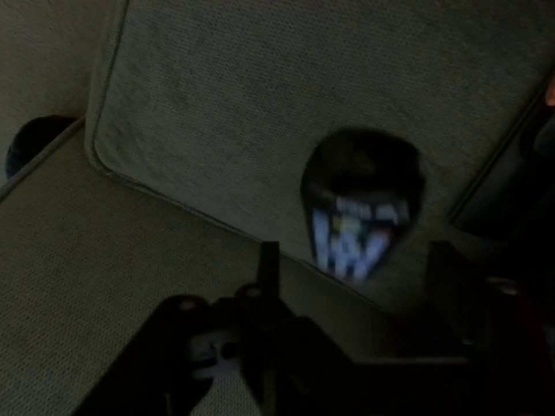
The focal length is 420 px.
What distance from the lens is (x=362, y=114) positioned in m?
0.324

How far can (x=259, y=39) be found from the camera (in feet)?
0.995

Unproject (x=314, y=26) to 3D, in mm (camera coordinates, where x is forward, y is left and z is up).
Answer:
(293, -25, 125)

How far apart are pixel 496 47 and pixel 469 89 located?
3.1 centimetres

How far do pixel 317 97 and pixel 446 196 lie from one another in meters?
0.138

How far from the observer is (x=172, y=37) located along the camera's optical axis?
31.3 centimetres

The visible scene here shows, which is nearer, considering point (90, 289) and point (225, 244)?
point (90, 289)

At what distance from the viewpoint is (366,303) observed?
47.1 cm

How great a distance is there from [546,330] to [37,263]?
346 mm

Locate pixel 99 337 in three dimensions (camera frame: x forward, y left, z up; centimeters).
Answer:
(32.9, 13.8, -10.0)

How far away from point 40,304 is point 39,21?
0.637 m

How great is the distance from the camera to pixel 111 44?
1.070 ft

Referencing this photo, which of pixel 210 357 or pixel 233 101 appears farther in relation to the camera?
pixel 233 101

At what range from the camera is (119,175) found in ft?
1.307

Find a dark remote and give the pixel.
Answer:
(360, 201)

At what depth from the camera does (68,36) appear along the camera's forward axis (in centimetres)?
76.1

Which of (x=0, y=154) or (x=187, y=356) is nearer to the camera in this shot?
(x=187, y=356)

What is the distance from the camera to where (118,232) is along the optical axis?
1.234ft
